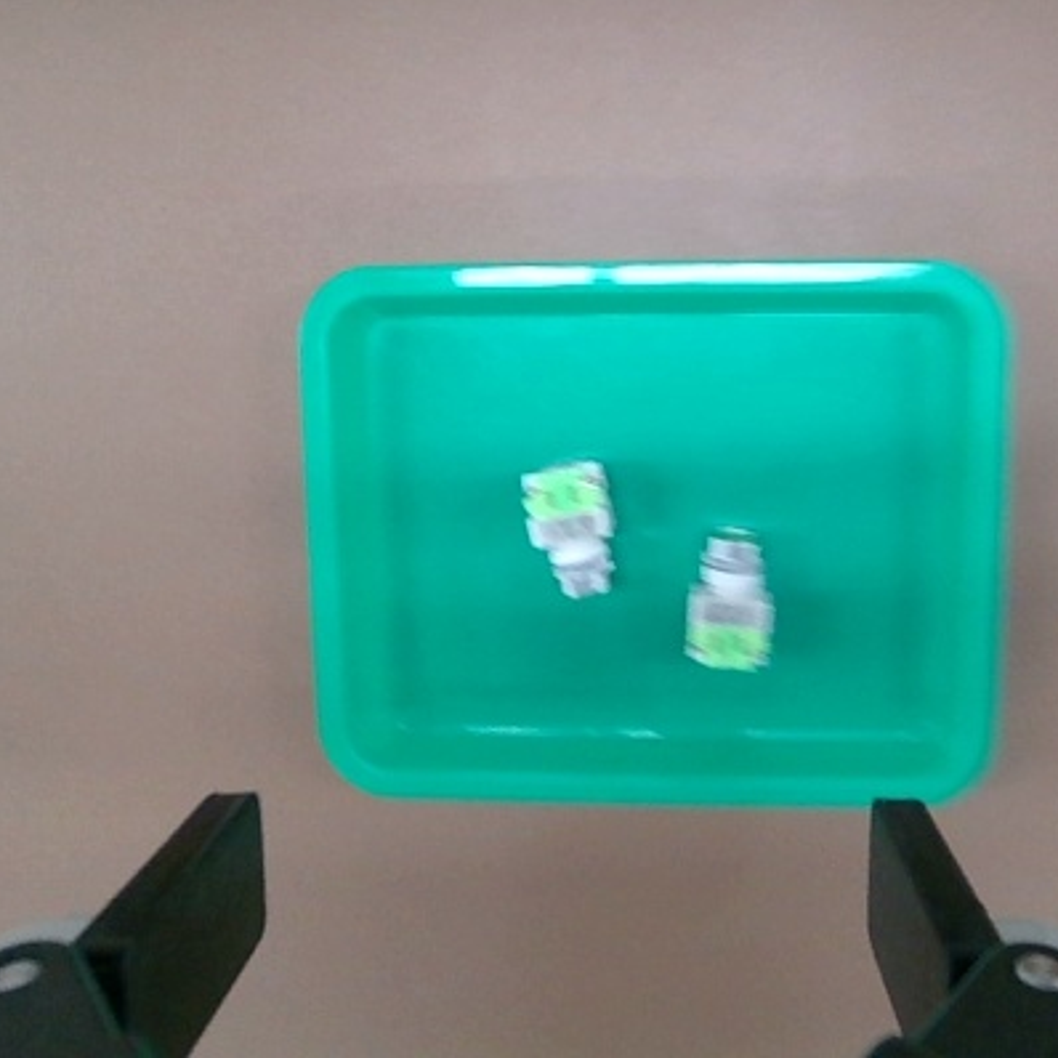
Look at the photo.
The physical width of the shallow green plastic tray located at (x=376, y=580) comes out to 13.3 in.
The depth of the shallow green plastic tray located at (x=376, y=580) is 20.6 in.
